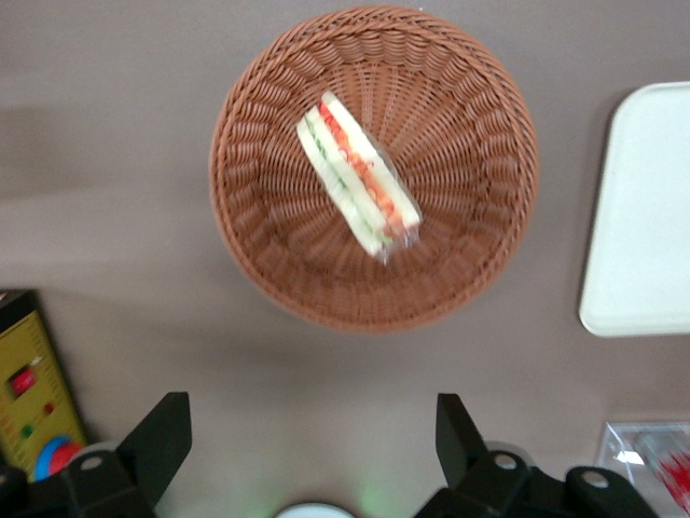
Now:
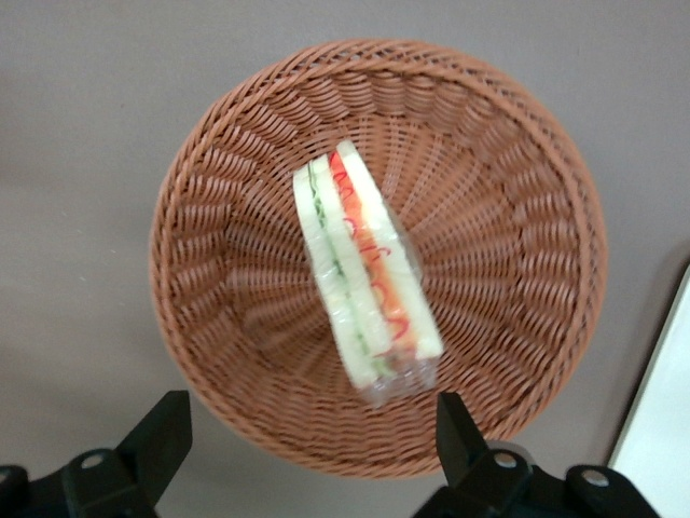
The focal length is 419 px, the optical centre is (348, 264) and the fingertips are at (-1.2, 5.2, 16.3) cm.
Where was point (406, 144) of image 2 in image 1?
[372, 81]
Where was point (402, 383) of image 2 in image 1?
[399, 244]
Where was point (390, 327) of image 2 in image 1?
[383, 211]
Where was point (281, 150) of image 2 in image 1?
[283, 110]
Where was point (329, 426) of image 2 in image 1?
[368, 303]
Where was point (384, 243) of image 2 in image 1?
[368, 158]
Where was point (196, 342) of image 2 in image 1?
[259, 264]
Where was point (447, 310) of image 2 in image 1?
[432, 198]
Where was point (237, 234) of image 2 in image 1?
[267, 180]
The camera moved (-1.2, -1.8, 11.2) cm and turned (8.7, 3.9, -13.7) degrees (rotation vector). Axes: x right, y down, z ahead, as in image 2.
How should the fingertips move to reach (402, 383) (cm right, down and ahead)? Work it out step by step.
Same point in image 1: (399, 244)
Lens distortion: small
Corrected for the turn = (399, 244) rotated by (-8.7, -3.9, 13.7) degrees = (366, 316)
Parallax in y = 316 - 383 = -67 px
Pixels from centre = 316 - 264 = 52 px
Depth = (focal length * move down - pixels from centre * move ahead) / parallax = (419 * (-1.8) - 52 * 11.2) / (-67) = (-754.2 - 582.4) / (-67) = -1336.6 / (-67) = 19.9 cm
Right of the camera = (x - centre x) * depth / focal length = (402 - 348) * 19.9 / 419 = 2.6 cm
Down from the camera = (y - centre y) * depth / focal length = (383 - 264) * 19.9 / 419 = 5.7 cm
From the fingertips = (right, down, depth) - fingertips = (2.6, 5.7, 19.9) - (-1.2, 5.2, 16.3) = (3.8, 0.5, 3.6) cm
Would the fingertips close on that exact spot? no
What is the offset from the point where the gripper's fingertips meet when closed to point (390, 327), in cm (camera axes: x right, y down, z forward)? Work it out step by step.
Same point in image 1: (383, 211)
Lens distortion: small
Corrected for the turn = (383, 211) rotated by (-8.7, -3.9, 13.7) degrees = (358, 281)
Parallax in y = 281 - 327 = -46 px
Pixels from centre = 281 - 264 = 17 px
Depth = (focal length * move down - pixels from centre * move ahead) / parallax = (419 * (-1.8) - 17 * 11.2) / (-46) = (-754.2 - 190.4) / (-46) = -944.6 / (-46) = 20.5 cm
Right of the camera = (x - centre x) * depth / focal length = (390 - 348) * 20.5 / 419 = 2.1 cm
Down from the camera = (y - centre y) * depth / focal length = (327 - 264) * 20.5 / 419 = 3.1 cm
From the fingertips = (right, down, depth) - fingertips = (2.1, 3.1, 20.5) - (-1.2, 5.2, 16.3) = (3.3, -2.1, 4.2) cm
Would the fingertips close on that exact spot? no
